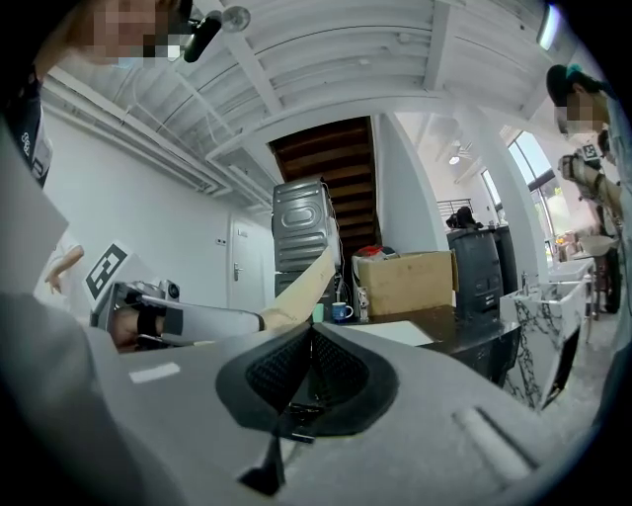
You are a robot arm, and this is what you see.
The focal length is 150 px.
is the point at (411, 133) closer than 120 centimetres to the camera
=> No.
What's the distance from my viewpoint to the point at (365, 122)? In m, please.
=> 1.364 metres.
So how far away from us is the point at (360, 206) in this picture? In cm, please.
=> 219.1 centimetres.
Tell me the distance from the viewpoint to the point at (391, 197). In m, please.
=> 1.701 metres.
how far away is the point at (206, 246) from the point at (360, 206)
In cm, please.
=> 245.6 centimetres.
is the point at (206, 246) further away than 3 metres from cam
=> No.
